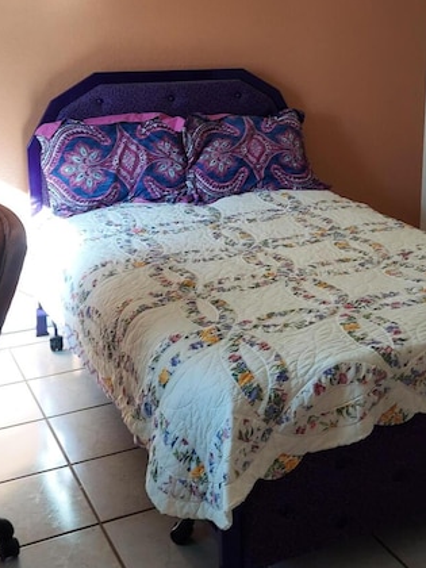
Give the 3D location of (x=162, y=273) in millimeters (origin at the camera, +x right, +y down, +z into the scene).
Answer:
(-166, -37, 2840)

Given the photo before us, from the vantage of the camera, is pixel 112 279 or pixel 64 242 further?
pixel 64 242

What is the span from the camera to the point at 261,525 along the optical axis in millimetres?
2167

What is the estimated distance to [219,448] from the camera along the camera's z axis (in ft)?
6.81

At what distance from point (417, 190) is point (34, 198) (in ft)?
7.24

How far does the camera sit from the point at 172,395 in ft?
7.29

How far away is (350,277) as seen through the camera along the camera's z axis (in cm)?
278

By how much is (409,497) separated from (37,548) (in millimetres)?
1064

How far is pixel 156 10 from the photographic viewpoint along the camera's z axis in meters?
3.86

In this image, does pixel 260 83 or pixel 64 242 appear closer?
pixel 64 242

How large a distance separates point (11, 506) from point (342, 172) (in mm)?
2569

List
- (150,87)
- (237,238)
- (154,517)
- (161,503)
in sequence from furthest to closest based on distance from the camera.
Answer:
(150,87) > (237,238) > (154,517) > (161,503)

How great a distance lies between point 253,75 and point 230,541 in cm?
258

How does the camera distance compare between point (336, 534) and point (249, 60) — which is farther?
point (249, 60)

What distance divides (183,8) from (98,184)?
3.29ft

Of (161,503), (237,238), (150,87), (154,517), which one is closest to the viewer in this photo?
(161,503)

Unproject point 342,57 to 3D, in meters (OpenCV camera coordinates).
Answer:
(0.69, -1.19, 4.33)

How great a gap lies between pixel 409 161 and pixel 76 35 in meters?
2.03

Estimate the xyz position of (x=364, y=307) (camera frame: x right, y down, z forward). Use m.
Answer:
(0.45, 0.07, 2.51)

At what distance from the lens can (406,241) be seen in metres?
3.16

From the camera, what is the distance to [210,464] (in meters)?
2.11

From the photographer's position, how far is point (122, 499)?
274 cm

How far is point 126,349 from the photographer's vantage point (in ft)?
8.24
